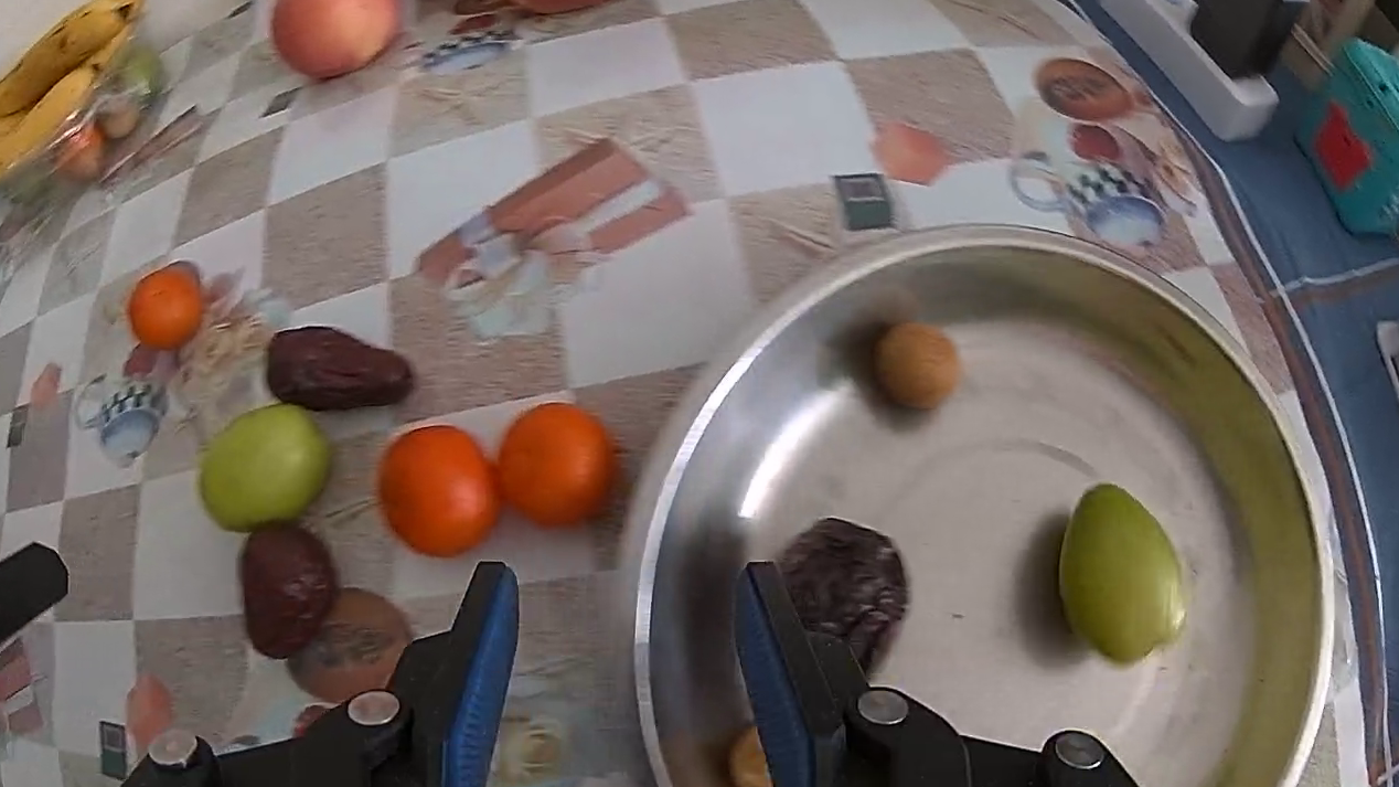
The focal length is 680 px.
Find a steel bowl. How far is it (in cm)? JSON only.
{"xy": [1092, 369], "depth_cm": 19.0}
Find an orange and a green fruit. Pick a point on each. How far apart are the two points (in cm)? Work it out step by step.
Orange: pixel (558, 458), depth ~ 18.5 cm
Green fruit: pixel (1117, 563), depth ~ 14.6 cm
Difference in the image plane ~ 15.6 cm
Depth difference = 18.5 - 14.6 = 3.9 cm
Distance = sqrt(difference in the image plane**2 + depth difference**2) = sqrt(15.6**2 + 3.9**2) = 16.1 cm
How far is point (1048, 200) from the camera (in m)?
0.218
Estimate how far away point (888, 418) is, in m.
0.202
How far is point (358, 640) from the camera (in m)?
0.204
